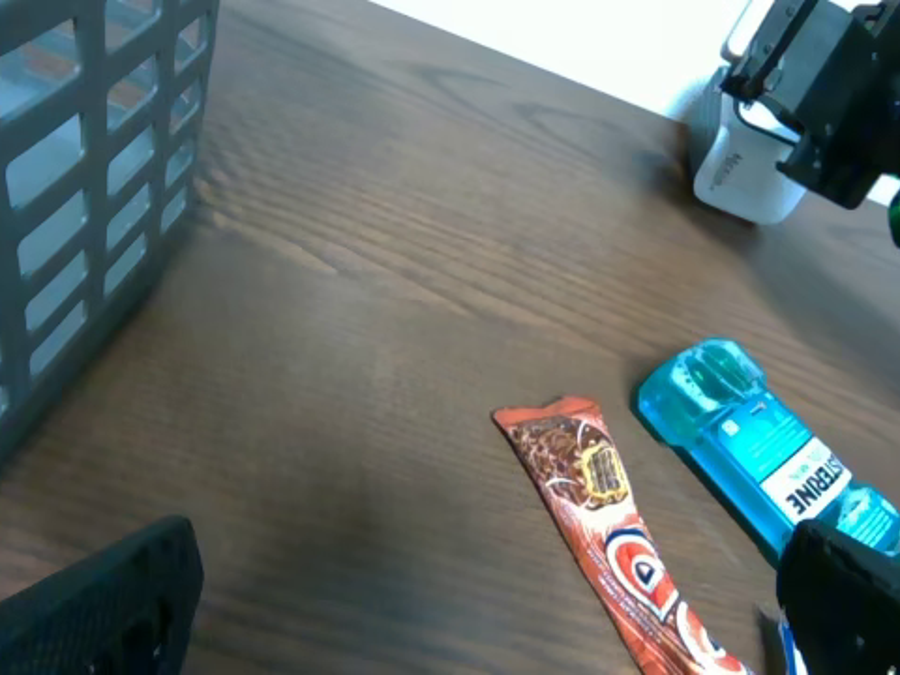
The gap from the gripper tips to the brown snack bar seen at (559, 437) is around 18 cm.
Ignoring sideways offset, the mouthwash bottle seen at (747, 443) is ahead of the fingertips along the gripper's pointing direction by 16 cm.
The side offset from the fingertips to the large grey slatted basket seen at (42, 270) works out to 11 cm left.
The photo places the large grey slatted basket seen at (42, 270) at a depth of 15 cm.
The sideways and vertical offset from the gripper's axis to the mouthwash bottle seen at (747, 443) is 12 cm right and 10 cm down.
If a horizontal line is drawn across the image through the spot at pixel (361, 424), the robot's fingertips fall below it.
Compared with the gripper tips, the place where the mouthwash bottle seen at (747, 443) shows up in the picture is higher.
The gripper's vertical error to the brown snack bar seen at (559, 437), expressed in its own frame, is 8 cm down.
